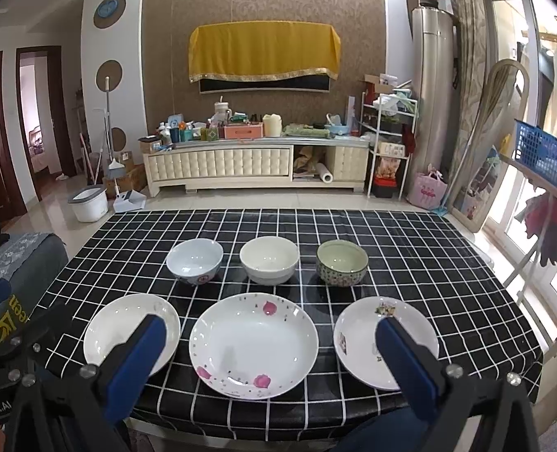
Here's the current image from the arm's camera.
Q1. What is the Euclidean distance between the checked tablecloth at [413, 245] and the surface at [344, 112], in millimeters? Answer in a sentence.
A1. The checked tablecloth at [413, 245] and the surface at [344, 112] are 1692 mm apart.

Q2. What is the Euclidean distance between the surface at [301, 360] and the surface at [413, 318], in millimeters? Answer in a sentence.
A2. The surface at [301, 360] and the surface at [413, 318] are 210 mm apart.

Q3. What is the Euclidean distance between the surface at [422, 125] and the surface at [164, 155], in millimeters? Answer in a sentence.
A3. The surface at [422, 125] and the surface at [164, 155] are 2015 mm apart.

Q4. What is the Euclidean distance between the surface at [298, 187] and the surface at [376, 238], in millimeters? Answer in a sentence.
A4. The surface at [298, 187] and the surface at [376, 238] are 1404 mm apart.

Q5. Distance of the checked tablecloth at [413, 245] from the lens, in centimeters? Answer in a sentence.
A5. In this image, the depth of the checked tablecloth at [413, 245] is roughly 59.8 cm.

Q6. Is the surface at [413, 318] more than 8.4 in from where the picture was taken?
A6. yes

